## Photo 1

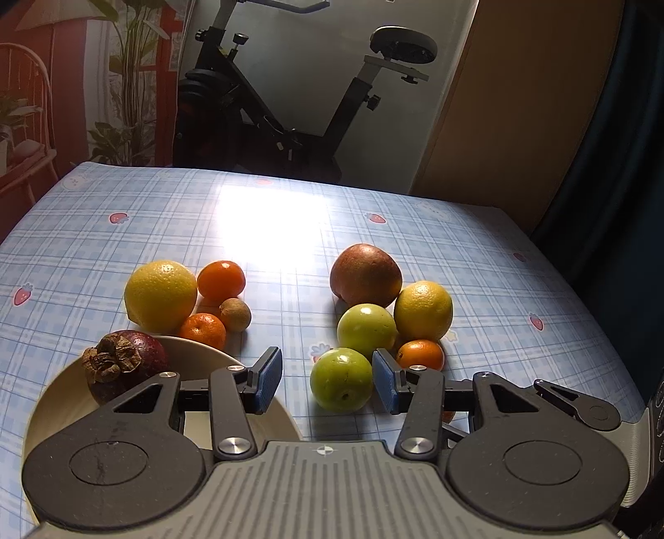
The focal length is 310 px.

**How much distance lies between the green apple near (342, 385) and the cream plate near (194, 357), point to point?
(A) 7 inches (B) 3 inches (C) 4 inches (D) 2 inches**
C

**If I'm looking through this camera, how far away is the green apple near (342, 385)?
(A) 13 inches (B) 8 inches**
B

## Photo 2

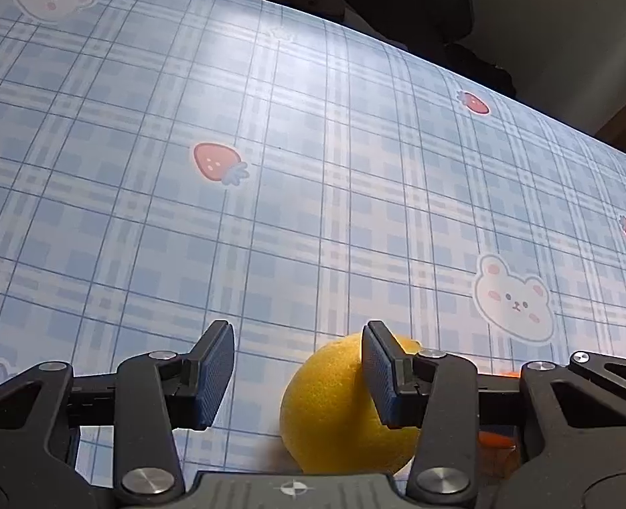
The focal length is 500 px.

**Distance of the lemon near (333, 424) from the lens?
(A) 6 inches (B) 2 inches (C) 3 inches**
A

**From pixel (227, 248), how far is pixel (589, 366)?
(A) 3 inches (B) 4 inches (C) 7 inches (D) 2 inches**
C

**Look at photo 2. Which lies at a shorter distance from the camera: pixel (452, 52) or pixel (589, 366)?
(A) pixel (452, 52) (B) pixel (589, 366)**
B

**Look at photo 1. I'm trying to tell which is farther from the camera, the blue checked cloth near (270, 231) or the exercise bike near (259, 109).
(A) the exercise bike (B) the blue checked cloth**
A

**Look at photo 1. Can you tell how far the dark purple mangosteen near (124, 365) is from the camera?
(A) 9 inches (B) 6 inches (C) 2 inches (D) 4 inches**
B

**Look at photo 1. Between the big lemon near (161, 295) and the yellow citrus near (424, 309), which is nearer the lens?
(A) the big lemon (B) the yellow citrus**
A

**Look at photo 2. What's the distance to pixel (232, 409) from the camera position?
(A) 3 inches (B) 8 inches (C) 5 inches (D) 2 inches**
B

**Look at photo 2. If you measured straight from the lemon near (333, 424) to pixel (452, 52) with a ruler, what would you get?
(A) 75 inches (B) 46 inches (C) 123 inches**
B

